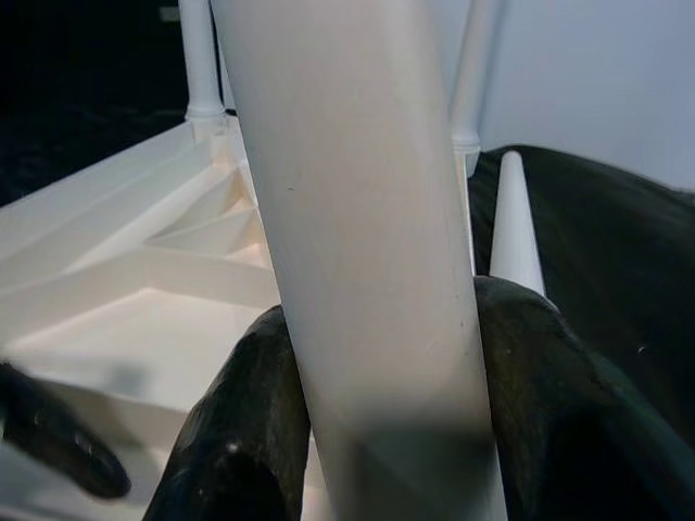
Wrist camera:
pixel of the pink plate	Pink plate not found.
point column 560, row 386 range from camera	5.8 cm.
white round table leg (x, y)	column 365, row 249
